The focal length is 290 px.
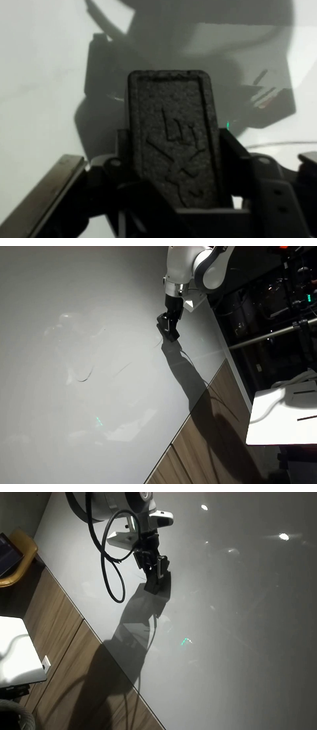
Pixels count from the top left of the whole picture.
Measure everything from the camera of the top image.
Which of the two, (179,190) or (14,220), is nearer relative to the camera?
(14,220)

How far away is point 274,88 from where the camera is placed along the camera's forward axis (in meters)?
0.25

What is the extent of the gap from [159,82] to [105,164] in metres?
0.07

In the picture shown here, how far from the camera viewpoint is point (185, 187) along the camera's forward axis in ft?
0.47

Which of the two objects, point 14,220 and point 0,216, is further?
point 0,216

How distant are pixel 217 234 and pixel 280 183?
33mm

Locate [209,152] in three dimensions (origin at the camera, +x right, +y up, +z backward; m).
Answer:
(0.026, -0.017, -0.152)

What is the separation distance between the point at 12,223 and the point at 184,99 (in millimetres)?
109

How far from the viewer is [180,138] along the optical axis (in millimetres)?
153

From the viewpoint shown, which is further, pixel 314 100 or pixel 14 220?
pixel 314 100

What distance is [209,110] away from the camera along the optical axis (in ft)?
0.53

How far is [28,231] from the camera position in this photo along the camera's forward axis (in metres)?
0.08

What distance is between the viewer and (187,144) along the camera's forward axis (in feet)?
0.50

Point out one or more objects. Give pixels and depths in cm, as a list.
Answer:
- eraser (173,97): 16.5 cm

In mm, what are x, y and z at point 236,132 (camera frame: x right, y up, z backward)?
(64, -11, -248)

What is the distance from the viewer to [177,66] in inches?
9.64

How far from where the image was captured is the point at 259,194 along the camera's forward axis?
0.10 m

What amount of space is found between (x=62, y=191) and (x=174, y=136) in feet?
0.23
